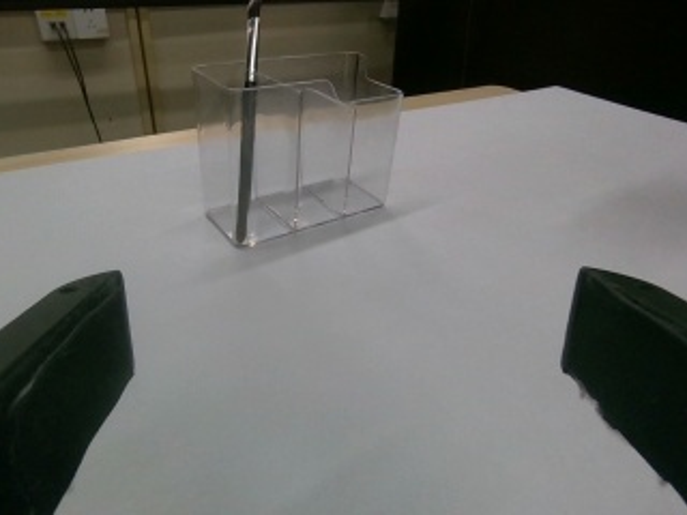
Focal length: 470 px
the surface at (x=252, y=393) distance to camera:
203 millimeters
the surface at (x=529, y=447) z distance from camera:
197 millimeters
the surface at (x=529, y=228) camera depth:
351 millimeters
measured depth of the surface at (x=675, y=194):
422 millimeters
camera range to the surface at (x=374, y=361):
226 millimeters
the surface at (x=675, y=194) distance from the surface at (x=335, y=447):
392 millimeters
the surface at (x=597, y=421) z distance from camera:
211 millimeters
